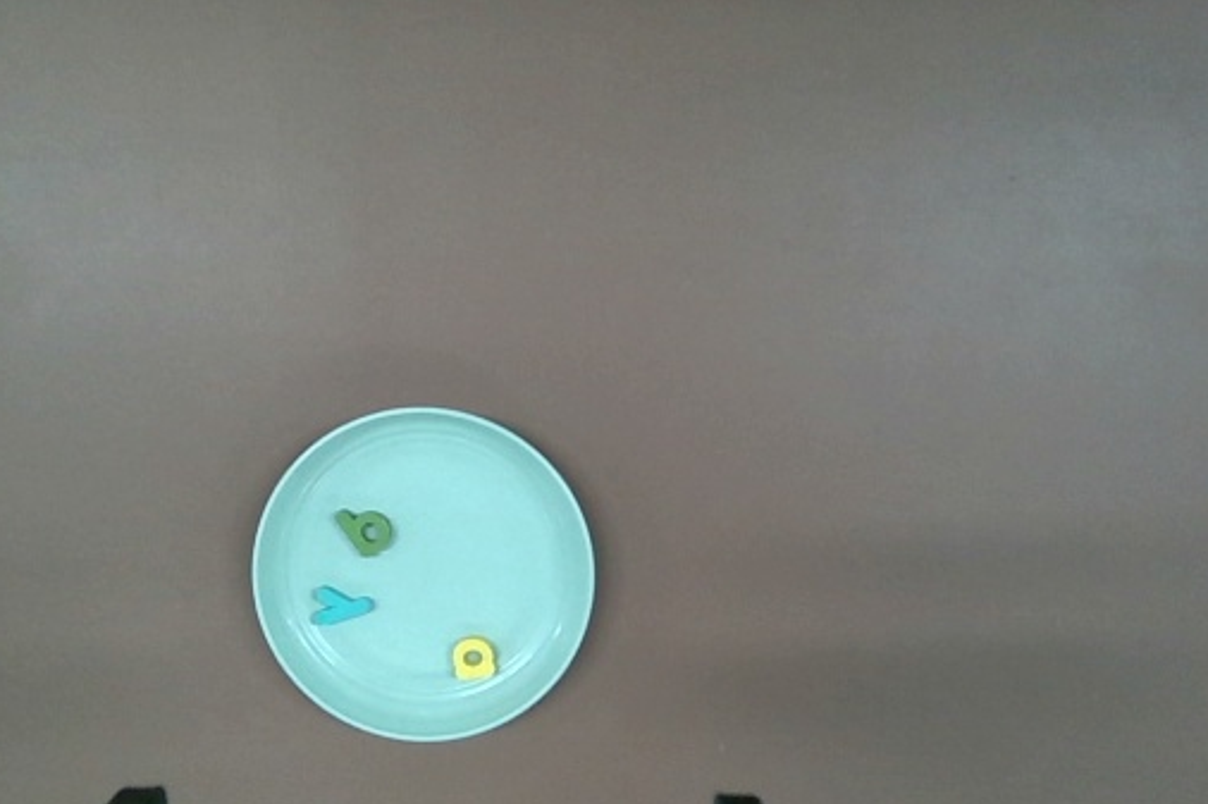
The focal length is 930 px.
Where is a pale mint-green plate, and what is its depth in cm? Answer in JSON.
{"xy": [490, 557], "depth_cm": 55.3}
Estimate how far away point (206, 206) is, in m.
0.534
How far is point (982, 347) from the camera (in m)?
0.536
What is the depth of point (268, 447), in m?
0.552
